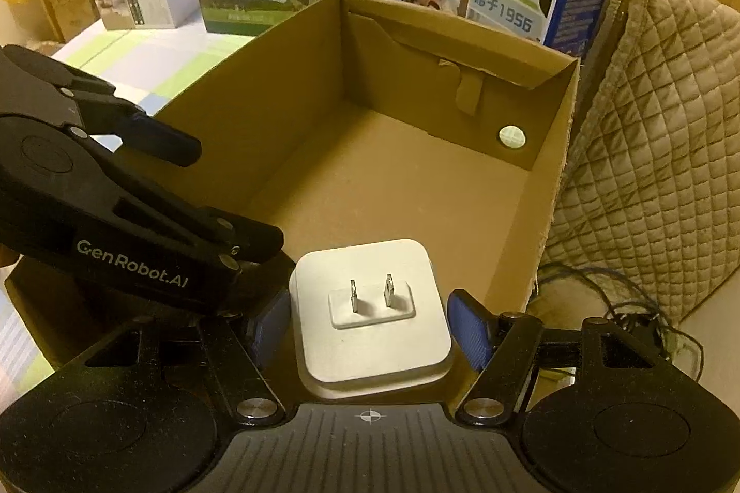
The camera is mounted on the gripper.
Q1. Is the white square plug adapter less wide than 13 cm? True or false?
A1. True

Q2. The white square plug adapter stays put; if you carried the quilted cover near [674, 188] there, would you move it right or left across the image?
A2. left

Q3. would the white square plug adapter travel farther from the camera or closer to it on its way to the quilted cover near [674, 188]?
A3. farther

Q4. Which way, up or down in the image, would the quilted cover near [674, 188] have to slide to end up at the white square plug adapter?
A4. down

